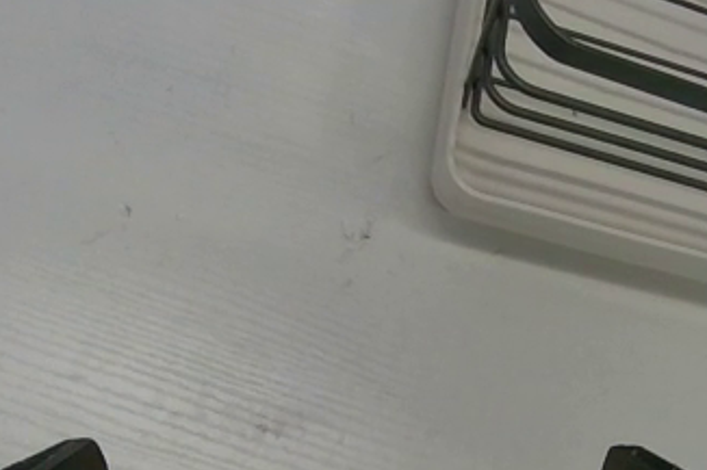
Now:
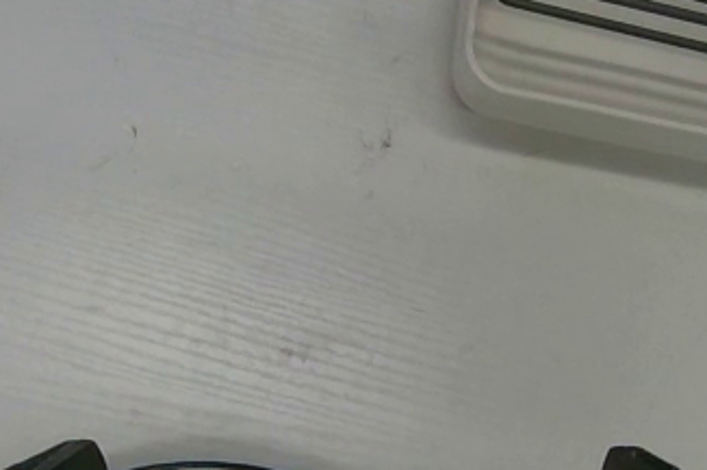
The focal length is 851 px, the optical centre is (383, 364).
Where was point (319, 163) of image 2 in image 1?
[303, 251]
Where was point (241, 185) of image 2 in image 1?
[228, 267]
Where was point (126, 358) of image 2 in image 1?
[106, 427]
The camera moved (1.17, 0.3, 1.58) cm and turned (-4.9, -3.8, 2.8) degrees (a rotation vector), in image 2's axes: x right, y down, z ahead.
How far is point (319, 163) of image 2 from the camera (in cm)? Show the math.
Match in image 1: (303, 251)
Lens distortion: small
With the camera's turn undone = (303, 251) rotated by (4.9, 3.8, -2.8) degrees = (352, 179)
Parallax in x = 352 − 319 = 33 px
Pixels from centre = 352 − 383 = -31 px
Depth = (focal length × move right − pixels from centre × move ahead) / parallax = (851 × 1.17 − (-31) × 1.58) / 33 = (995.67 − (-48.98)) / 33 = 1044.65 / 33 = 31.7 cm
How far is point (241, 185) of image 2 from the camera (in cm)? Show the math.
Match in image 1: (228, 267)
Lens distortion: small
With the camera's turn undone = (228, 267) rotated by (4.9, 3.8, -2.8) degrees = (278, 200)
Parallax in x = 278 − 241 = 37 px
Pixels from centre = 278 − 383 = -105 px
Depth = (focal length × move right − pixels from centre × move ahead) / parallax = (851 × 1.17 − (-105) × 1.58) / 37 = (995.67 − (-165.9)) / 37 = 1161.57 / 37 = 31.4 cm
